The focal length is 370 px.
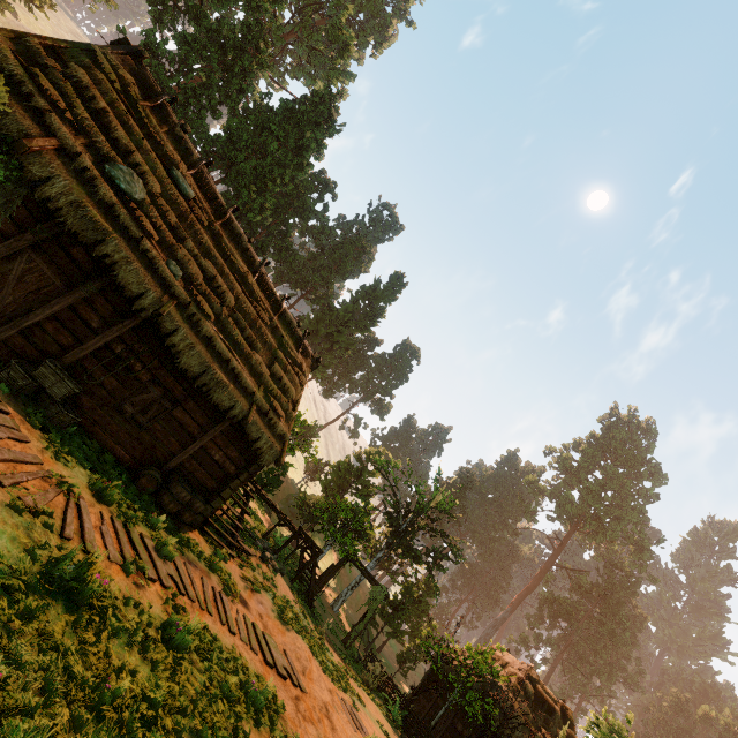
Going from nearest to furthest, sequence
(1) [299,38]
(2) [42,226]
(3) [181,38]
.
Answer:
1. (2) [42,226]
2. (3) [181,38]
3. (1) [299,38]

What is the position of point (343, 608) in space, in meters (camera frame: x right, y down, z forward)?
(-2.30, 21.18, 32.66)

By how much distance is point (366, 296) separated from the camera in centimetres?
5706

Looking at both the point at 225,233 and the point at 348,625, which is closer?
the point at 225,233

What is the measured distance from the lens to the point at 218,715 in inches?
216

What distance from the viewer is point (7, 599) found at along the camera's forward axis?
418cm

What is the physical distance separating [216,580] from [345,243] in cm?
5294

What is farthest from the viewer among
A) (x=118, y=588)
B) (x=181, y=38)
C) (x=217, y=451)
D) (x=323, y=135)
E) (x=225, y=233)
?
(x=323, y=135)

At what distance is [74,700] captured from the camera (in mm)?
3914

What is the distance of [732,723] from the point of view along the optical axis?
43.5 metres

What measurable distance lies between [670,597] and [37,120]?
107m

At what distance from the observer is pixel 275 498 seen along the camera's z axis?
1689 inches

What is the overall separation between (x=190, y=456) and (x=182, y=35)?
3220 centimetres

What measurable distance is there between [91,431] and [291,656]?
8.33 meters

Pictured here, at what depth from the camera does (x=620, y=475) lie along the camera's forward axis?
55875 millimetres

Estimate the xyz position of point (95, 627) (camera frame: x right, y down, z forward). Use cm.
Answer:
(-356, 337, 480)

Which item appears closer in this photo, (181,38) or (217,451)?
(217,451)

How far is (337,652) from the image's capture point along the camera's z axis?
18125mm

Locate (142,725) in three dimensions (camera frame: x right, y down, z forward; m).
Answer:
(-2.71, 4.27, 4.41)

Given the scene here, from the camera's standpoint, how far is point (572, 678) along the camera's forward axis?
155ft

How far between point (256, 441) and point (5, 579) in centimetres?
839

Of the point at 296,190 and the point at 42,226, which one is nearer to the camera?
the point at 42,226

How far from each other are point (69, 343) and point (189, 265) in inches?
148
